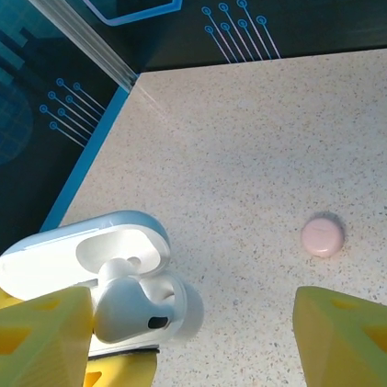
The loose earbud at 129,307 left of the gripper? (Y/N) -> Y
